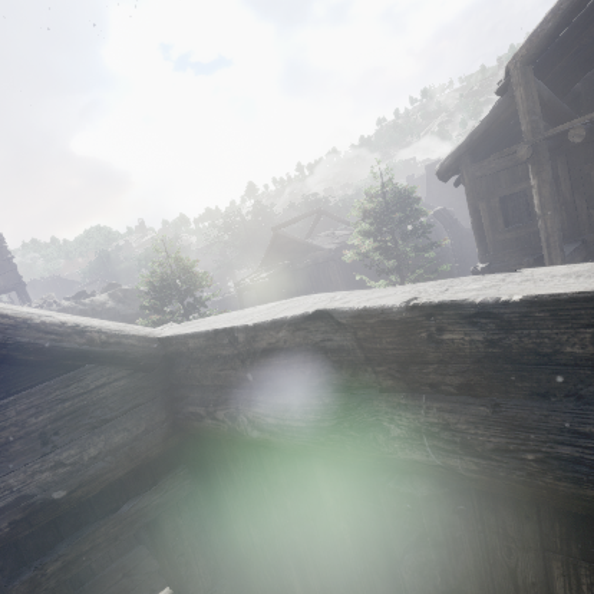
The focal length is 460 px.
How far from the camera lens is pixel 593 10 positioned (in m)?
10.6

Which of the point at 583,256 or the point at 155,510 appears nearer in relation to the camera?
the point at 155,510

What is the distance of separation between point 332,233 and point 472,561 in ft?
109

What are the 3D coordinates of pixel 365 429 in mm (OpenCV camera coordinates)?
(295, 595, 2011)

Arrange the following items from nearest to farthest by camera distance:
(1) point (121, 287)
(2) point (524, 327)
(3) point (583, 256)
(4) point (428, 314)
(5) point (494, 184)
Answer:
(2) point (524, 327) → (4) point (428, 314) → (3) point (583, 256) → (5) point (494, 184) → (1) point (121, 287)

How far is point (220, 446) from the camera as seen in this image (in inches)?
130

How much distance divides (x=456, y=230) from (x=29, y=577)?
30428 millimetres

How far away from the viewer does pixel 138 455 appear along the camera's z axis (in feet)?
10.1

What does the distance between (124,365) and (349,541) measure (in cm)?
182

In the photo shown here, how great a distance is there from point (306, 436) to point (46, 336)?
5.50 feet

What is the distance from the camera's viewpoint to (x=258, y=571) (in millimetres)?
3616

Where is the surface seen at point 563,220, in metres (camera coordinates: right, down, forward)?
(7.00, -1.96, 12.77)

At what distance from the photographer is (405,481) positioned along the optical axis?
82.2 inches

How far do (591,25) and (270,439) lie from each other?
13.2 metres

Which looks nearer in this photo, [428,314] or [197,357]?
[428,314]

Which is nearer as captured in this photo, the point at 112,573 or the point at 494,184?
the point at 112,573

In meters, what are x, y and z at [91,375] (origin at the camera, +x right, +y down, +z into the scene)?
(-1.34, 0.52, 2.88)

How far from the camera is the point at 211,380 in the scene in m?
2.88

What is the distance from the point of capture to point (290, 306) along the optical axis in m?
2.41

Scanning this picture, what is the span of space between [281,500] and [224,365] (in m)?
1.04

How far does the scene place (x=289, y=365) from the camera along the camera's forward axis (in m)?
2.29

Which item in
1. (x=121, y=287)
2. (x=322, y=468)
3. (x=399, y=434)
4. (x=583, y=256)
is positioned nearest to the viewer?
(x=399, y=434)

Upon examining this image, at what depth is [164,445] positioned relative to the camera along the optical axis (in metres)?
3.24
